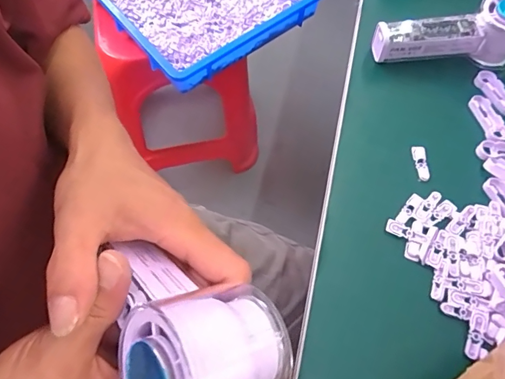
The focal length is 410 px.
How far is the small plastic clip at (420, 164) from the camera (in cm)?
38.9
